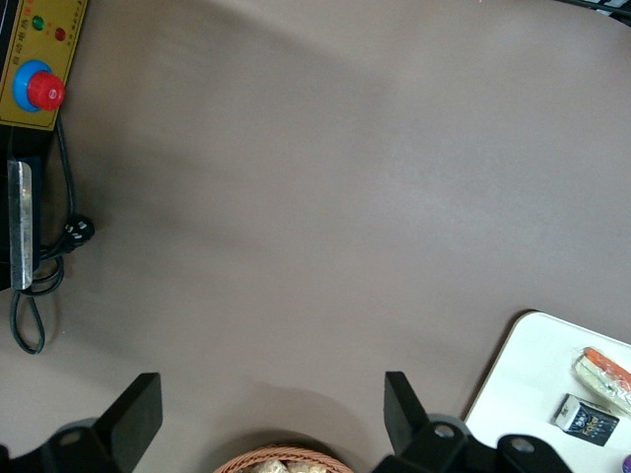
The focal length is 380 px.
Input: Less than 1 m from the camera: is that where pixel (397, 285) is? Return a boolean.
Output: True
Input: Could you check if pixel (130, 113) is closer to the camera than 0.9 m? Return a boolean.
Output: True
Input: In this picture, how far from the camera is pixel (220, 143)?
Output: 0.506 m.
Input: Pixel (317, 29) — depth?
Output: Looks like 0.481 m.
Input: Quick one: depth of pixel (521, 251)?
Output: Close to 0.522 m.
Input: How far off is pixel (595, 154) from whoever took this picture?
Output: I'd estimate 0.500 m.
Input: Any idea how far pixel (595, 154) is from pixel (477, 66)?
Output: Just about 0.195 m.
